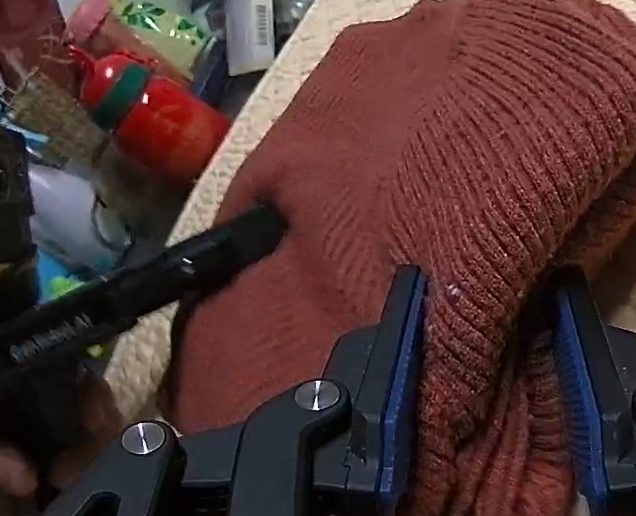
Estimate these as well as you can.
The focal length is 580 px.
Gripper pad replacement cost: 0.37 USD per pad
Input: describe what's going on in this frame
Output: A black gripper with blue-lined jaws is straddling a fold of ribbed knit fabric. A second black tool reaches in from the left and touches the fabric, with part of a hand visible below it. Assorted bottles and packages are cluttered in the upper left.
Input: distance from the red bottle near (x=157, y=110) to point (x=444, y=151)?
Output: 355 mm
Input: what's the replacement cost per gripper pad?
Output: 0.37 USD per pad
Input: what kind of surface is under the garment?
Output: a light beige, textured surface
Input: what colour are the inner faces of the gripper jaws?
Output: The inner faces of the jaws are blue.
